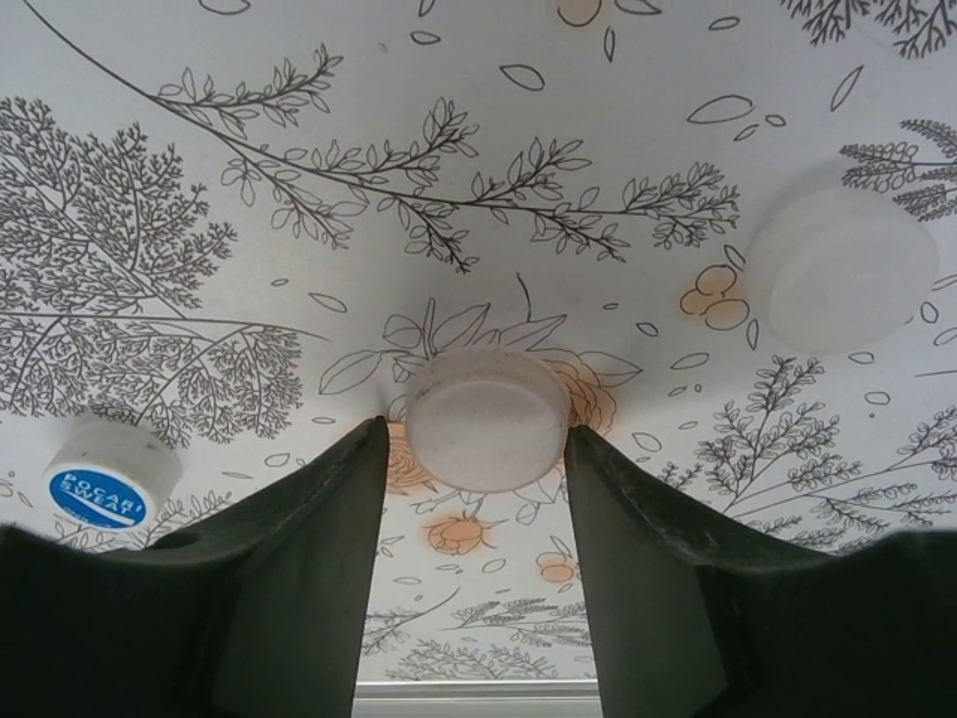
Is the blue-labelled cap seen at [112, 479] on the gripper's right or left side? left
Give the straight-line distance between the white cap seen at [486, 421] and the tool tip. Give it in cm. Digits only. 1.4
